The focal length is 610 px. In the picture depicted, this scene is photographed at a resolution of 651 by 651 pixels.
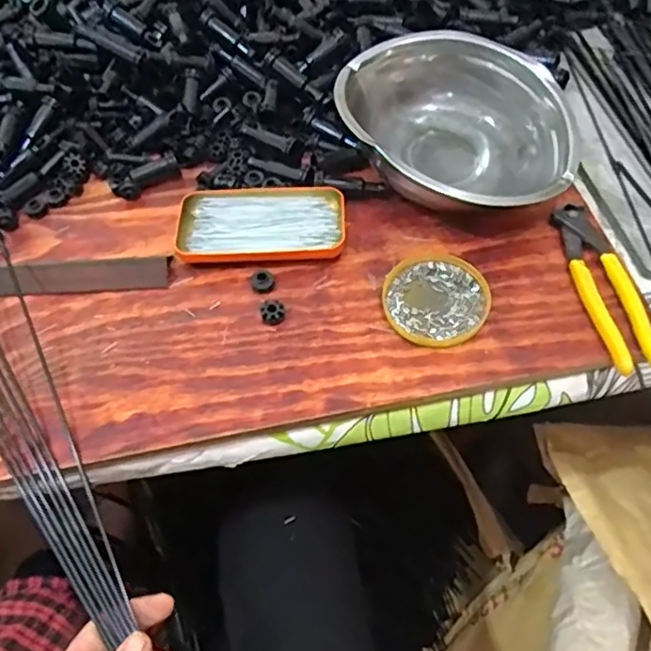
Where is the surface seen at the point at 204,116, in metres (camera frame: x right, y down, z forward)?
(-0.117, -0.203, 0.590)

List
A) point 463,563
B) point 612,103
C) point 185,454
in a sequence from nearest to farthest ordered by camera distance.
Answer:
point 185,454 < point 612,103 < point 463,563

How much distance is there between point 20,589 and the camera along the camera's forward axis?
61.1 cm

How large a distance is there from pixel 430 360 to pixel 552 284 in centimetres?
12.9

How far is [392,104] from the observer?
1.931ft

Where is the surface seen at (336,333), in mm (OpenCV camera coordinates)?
(9, 6, 483)

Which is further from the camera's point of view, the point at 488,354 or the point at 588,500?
the point at 588,500

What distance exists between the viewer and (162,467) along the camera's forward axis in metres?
0.458

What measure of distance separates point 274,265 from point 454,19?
0.359 metres

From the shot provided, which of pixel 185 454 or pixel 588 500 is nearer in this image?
pixel 185 454

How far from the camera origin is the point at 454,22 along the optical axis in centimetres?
65.2

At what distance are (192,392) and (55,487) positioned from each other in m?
0.113

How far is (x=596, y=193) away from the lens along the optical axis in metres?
0.579

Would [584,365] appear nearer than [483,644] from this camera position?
Yes

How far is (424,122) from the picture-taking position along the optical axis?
23.76 inches

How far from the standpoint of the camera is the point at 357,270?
51.8 centimetres

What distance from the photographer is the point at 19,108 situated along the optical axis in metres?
0.591

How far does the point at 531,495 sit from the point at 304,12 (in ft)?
2.340

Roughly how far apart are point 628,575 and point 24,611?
55.5cm

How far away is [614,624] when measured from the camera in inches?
21.44

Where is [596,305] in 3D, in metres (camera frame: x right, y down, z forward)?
(0.217, -0.016, 0.488)

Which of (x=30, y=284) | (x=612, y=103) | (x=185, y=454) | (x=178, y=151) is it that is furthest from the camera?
(x=612, y=103)

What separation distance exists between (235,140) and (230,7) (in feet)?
0.529
